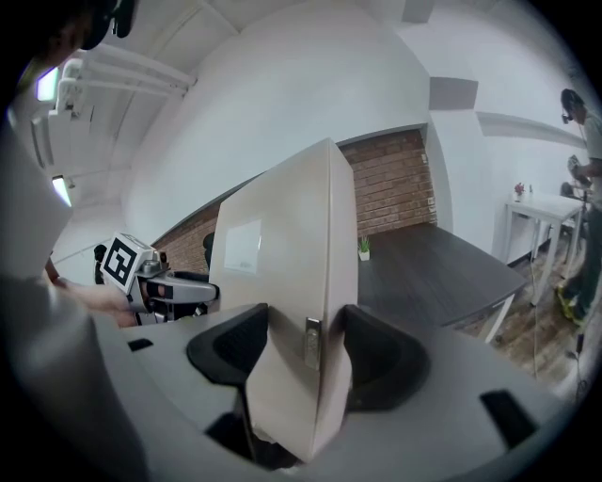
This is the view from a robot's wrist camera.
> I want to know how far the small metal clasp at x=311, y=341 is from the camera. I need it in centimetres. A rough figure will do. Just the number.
8
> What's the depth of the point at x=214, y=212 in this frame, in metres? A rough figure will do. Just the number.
1.34
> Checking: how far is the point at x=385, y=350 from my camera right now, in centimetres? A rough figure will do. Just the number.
5
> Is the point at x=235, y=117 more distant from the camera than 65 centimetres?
yes
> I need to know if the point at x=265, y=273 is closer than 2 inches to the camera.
no
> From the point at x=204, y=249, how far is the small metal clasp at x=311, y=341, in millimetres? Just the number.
1936
